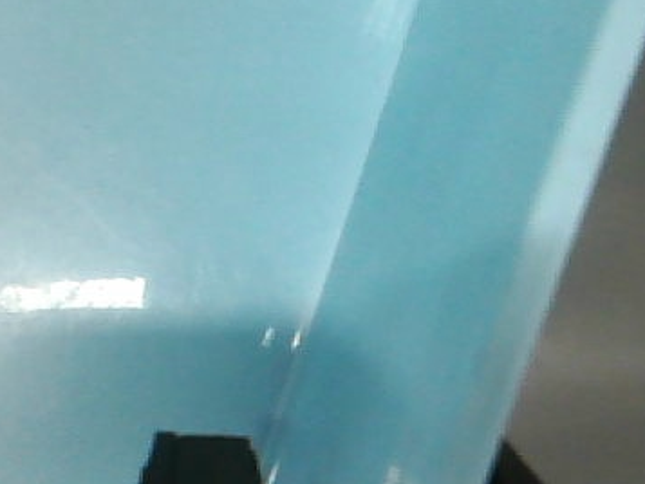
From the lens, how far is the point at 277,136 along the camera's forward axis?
178 mm

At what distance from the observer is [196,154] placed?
0.579 ft

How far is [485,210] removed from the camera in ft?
0.37

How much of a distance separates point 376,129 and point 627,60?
3.47 inches

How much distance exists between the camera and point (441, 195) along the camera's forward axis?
0.433ft

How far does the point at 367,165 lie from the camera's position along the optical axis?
0.582ft

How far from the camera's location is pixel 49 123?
174mm

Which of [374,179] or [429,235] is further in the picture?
[374,179]

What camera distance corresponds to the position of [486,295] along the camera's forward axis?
10.0 cm

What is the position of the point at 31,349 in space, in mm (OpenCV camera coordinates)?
(-56, 21, 172)

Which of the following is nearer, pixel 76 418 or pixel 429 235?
pixel 429 235

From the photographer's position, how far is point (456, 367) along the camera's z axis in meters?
0.10

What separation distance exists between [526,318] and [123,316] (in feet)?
0.33

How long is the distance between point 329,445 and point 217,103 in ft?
0.24

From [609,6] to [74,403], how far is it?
0.12 meters

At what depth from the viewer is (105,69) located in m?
0.18

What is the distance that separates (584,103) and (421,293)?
4.0 centimetres

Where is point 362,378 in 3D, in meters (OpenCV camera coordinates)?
(0.006, 0.021, 0.138)

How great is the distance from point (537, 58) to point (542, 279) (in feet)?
0.11

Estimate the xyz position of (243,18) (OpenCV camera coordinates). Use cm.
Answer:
(-1.6, -4.5, 17.8)

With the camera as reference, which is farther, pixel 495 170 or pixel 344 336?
pixel 344 336
